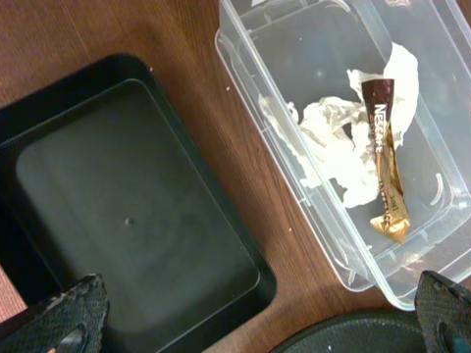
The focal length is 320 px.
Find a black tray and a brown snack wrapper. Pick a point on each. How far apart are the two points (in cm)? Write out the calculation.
Black tray: pixel (85, 189), depth: about 30.9 cm
Brown snack wrapper: pixel (392, 224), depth: about 33.8 cm
Offset across the image: about 31.2 cm
Depth offset = 33.8 - 30.9 = 2.9 cm
Distance = sqrt(offset across the image^2 + depth offset^2) = sqrt(31.2^2 + 2.9^2) = 31.3 cm
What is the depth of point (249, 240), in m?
0.322
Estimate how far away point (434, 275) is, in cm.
8.7
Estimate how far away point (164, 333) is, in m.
0.315
